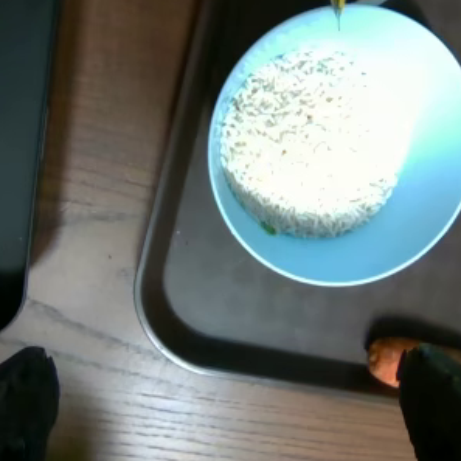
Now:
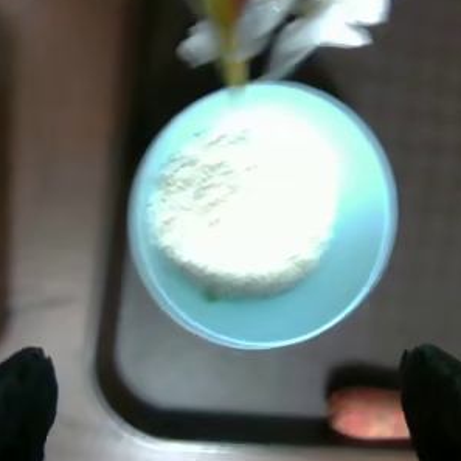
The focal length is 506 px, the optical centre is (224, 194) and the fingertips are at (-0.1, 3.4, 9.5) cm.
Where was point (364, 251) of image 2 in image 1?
[434, 202]
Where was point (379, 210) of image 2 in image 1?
[457, 161]
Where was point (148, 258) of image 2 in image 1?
[215, 179]
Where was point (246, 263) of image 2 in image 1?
[310, 198]
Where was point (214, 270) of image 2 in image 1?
[278, 202]
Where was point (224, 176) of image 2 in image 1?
[302, 104]
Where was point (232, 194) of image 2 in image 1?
[308, 125]
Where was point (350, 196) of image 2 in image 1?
[426, 142]
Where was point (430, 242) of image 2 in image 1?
out of view
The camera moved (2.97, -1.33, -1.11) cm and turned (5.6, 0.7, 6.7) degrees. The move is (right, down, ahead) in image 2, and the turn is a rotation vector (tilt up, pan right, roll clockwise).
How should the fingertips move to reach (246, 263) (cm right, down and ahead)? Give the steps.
In image 1: (310, 198)
Lens distortion: small
With the camera's turn undone = (310, 198) rotated by (-5.6, -0.7, -6.7) degrees = (307, 238)
Disparity in x = 307 - 246 = 61 px
Pixels from centre = 307 - 224 = 83 px
Depth = (focal length * move right - pixels from centre * move ahead) / disparity = (506 * 2.97 - 83 * (-1.11)) / 61 = (1502.82 - (-92.13)) / 61 = 1594.95 / 61 = 26.1 cm
Right of the camera = (x - centre x) * depth / focal length = (246 - 224) * 26.1 / 506 = 1.1 cm
Down from the camera = (y - centre y) * depth / focal length = (263 - 194) * 26.1 / 506 = 3.6 cm
Offset = (right, down, depth) - fingertips = (1.1, 3.6, 26.1) - (-0.1, 3.4, 9.5) = (1.2, 0.2, 16.6) cm
Between the fingers? no
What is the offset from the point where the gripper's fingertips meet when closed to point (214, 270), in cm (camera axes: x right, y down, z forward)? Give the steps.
In image 1: (278, 202)
Lens distortion: small
With the camera's turn undone = (278, 202) rotated by (-5.6, -0.7, -6.7) degrees = (276, 246)
Disparity in x = 276 - 214 = 62 px
Pixels from centre = 276 - 224 = 52 px
Depth = (focal length * move right - pixels from centre * move ahead) / disparity = (506 * 2.97 - 52 * (-1.11)) / 62 = (1502.82 - (-57.72)) / 62 = 1560.54 / 62 = 25.2 cm
Right of the camera = (x - centre x) * depth / focal length = (214 - 224) * 25.2 / 506 = -0.5 cm
Down from the camera = (y - centre y) * depth / focal length = (270 - 194) * 25.2 / 506 = 3.8 cm
Offset = (right, down, depth) - fingertips = (-0.5, 3.8, 25.2) - (-0.1, 3.4, 9.5) = (-0.4, 0.4, 15.7) cm
Between the fingers? no
